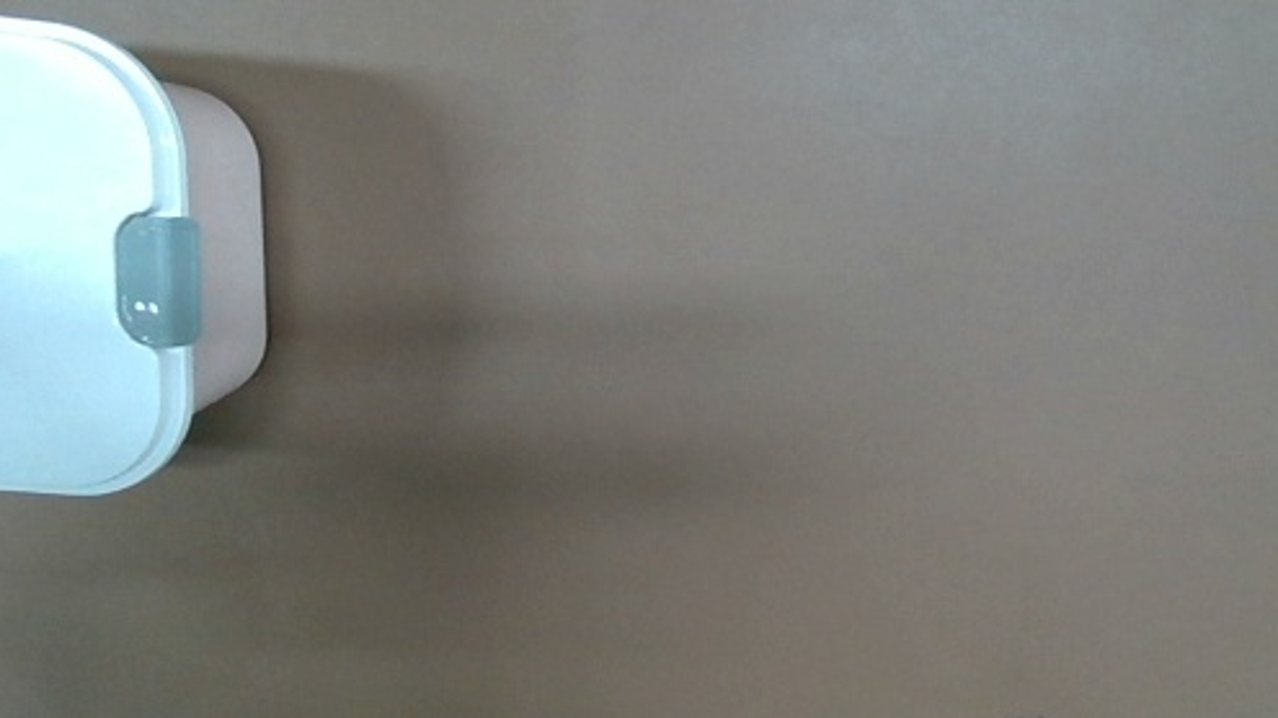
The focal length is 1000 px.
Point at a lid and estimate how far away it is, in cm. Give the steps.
Pixel: (73, 256)
Edge pixels: (70, 492), (71, 29)
Apparent size = √((71 − 70)² + (492 − 29)²) = 463 px
Real size ≈ 23.5 cm
Depth = focal length × real size / apparent size = 1000 × 23.5 / 463 = 50.8 cm
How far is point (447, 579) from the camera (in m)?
0.697
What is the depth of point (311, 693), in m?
0.720
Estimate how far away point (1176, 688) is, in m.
0.701
